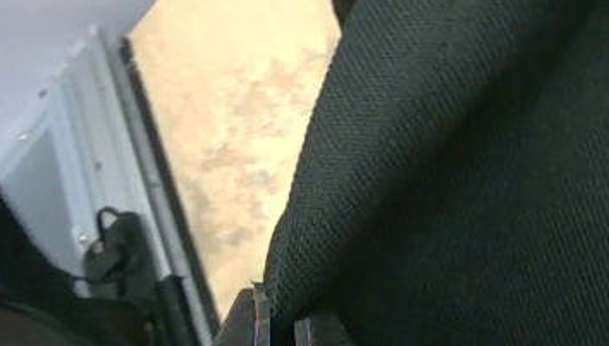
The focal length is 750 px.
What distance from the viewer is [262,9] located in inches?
21.48

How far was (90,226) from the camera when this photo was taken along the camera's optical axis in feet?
2.019

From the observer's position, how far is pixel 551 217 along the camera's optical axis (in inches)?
6.14

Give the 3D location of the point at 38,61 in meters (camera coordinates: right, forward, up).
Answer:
(-0.244, 0.675, 0.103)

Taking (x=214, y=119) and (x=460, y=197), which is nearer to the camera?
(x=460, y=197)

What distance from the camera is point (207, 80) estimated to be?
57.2cm

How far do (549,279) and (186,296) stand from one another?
15.95 inches

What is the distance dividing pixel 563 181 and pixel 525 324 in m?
0.030

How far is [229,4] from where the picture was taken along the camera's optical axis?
572 mm

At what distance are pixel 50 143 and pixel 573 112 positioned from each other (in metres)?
0.608

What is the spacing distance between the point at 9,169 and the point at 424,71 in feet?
2.195

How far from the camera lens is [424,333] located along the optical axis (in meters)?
0.153

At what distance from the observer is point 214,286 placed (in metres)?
0.524

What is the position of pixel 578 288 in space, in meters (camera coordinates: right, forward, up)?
(0.055, 0.153, -0.023)

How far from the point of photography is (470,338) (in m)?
0.153

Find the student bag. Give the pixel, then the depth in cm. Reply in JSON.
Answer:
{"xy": [585, 31], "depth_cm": 16.4}

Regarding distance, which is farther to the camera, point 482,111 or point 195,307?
point 195,307

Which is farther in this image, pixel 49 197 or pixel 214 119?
pixel 49 197
